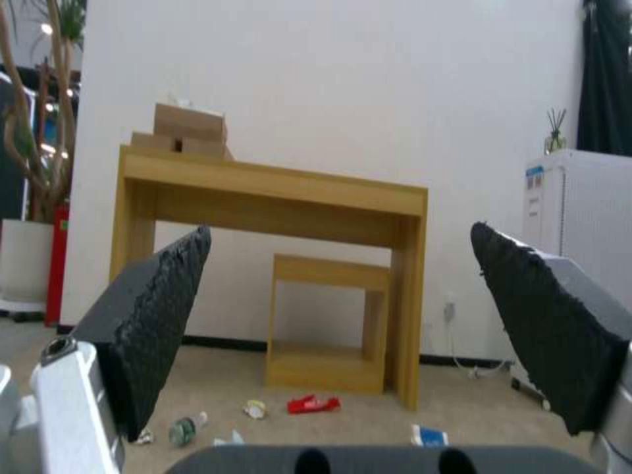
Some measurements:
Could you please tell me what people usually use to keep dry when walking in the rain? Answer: An umbrella or a raincoat
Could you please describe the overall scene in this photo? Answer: The photo shows an indoor space with a white wall, seen between two dark gripper pads. Wooden furniture stands near the wall, with a potted plant on one side and a white cabinet-like unit on the other. Several small pieces of litter are scattered across the floor.
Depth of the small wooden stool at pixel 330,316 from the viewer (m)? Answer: 2.0
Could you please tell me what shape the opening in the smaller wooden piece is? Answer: The opening is roughly rectangular.
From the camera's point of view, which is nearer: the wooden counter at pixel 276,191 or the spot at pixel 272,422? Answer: spot at pixel 272,422
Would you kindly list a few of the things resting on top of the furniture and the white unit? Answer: Cardboard boxes and a reed diffuser
